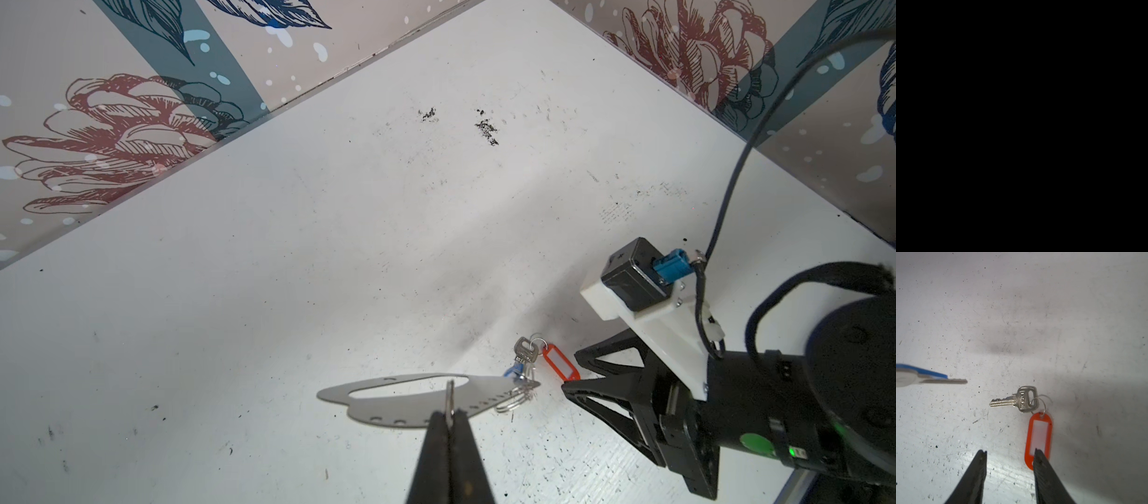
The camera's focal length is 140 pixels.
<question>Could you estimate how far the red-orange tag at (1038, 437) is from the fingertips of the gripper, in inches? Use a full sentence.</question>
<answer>The straight-line distance between the gripper tips and the red-orange tag at (1038, 437) is 2 inches.</answer>
